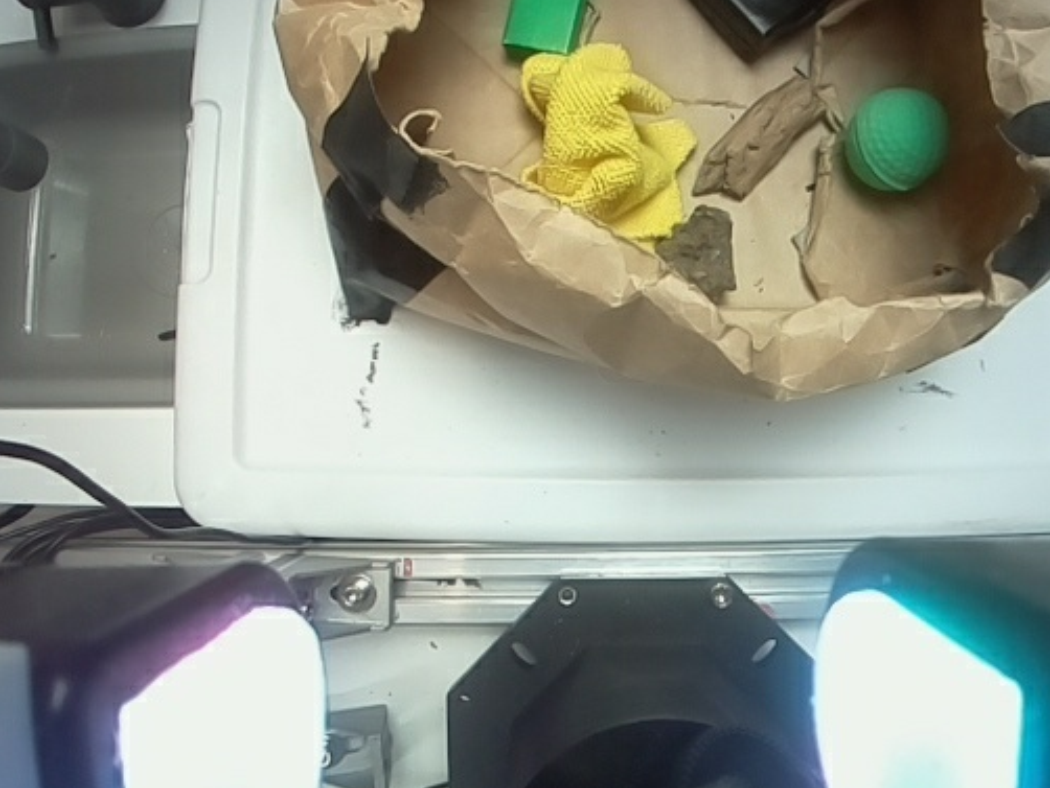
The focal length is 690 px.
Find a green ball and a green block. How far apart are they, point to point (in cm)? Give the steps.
Green ball: pixel (900, 126), depth ≈ 26.6 cm
Green block: pixel (546, 15), depth ≈ 28.3 cm
Difference in the image plane ≈ 14.9 cm
Depth difference = 28.3 − 26.6 = 1.7 cm
Total distance = √(difference in the image plane² + depth difference²) = √(14.9² + 1.7²) = 15.0 cm
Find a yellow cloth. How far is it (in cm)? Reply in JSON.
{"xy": [607, 164], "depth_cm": 24.4}
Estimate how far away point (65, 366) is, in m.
0.324
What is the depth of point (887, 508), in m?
0.283
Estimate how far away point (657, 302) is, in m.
0.177
